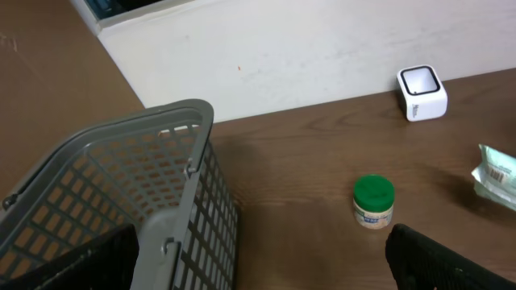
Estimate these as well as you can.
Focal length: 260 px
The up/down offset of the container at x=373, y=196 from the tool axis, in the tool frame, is 198 millimeters down.
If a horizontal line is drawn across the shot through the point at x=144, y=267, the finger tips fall above it.
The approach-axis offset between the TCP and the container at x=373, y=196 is 284 millimeters.
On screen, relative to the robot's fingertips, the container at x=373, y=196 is higher.
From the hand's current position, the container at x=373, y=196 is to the right.
